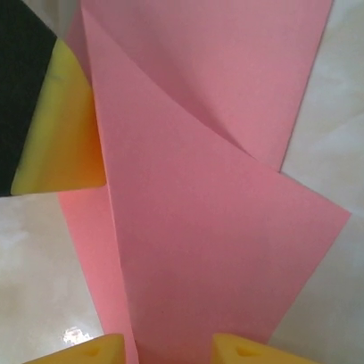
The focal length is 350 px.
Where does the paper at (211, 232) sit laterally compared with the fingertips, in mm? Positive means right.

12

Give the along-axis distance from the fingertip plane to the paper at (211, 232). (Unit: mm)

21

